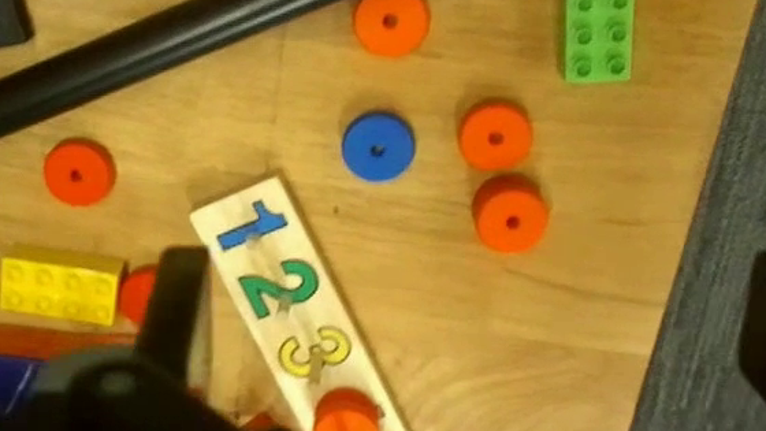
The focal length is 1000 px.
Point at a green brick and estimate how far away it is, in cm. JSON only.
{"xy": [597, 15], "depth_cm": 47.9}
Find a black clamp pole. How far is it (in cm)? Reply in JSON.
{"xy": [152, 44], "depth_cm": 47.7}
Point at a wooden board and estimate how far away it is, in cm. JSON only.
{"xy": [296, 323], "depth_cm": 56.0}
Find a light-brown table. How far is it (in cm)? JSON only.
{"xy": [508, 392], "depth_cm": 57.9}
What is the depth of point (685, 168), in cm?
52.5
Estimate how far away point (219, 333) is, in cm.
57.6
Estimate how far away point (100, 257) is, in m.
0.562
